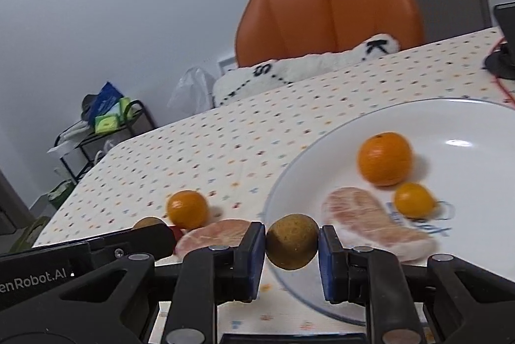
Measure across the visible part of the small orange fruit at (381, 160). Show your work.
Real span ~ 4.1 cm
Opposite edges: (358, 168), (411, 151)
Span in pixels = sqrt((411 - 358)**2 + (168 - 151)**2) = 56 px
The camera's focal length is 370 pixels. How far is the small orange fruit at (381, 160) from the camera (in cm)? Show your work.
Distance = focal length * real span / span in pixels = 370 * 4.1 / 56 = 27.1 cm
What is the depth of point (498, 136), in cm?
24.3
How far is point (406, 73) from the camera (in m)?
0.449
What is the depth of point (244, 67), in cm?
87.5
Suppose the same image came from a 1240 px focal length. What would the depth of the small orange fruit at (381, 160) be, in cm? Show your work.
Distance = focal length * real span / span in pixels = 1240 * 4.1 / 56 = 90.8 cm
